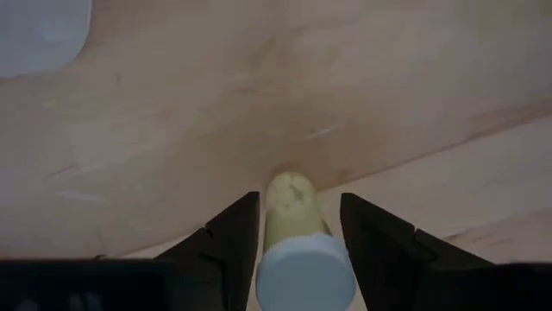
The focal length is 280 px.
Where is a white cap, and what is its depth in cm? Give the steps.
Position in the image: (305, 276)
Endpoints: (258, 272), (352, 272)
Size in the image = 352 - 258 = 94 px
Actual size ≈ 2.8 cm
Depth = focal length * actual size / size in the image = 280 * 2.8 / 94 = 8.3 cm
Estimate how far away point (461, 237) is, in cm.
15.7
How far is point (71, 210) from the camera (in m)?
0.14
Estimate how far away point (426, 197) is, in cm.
14.8
